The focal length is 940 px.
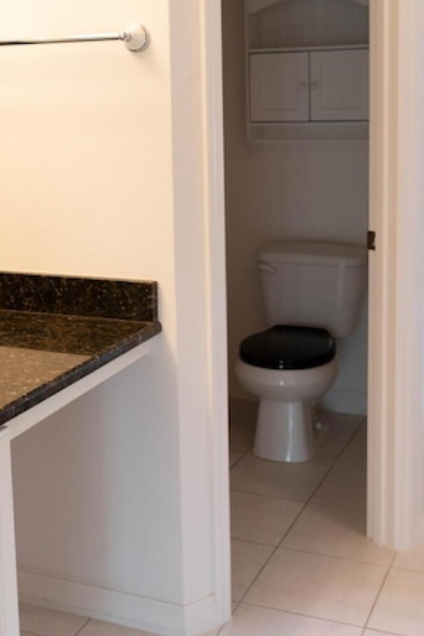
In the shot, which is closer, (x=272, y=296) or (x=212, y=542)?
(x=212, y=542)

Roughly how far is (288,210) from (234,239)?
28 centimetres

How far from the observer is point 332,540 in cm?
300

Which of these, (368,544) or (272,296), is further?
(272,296)

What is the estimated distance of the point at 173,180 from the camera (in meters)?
2.19

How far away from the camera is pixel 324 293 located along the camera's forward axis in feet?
12.0

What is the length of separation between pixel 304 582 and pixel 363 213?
1533 millimetres

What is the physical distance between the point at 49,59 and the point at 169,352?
0.77 m

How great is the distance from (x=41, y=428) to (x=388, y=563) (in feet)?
3.61

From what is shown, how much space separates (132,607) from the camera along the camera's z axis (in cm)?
255

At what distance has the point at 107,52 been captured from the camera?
2.16 metres

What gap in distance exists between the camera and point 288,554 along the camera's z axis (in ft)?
9.55

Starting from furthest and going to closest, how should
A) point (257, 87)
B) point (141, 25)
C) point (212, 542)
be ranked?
point (257, 87), point (212, 542), point (141, 25)

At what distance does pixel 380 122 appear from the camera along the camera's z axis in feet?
8.67

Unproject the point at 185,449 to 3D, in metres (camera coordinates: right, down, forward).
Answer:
(-0.07, 0.32, 2.39)

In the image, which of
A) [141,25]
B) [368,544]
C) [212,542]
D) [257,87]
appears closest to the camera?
[141,25]

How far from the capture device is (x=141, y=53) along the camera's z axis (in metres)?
2.13

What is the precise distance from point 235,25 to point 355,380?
1532mm

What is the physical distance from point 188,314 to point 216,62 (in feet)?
2.02

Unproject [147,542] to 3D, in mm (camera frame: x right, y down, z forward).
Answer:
(-167, 569, 2479)

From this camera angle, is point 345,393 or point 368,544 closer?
point 368,544

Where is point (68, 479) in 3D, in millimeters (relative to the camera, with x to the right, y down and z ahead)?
(-383, 425, 2544)

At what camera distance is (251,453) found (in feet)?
12.0
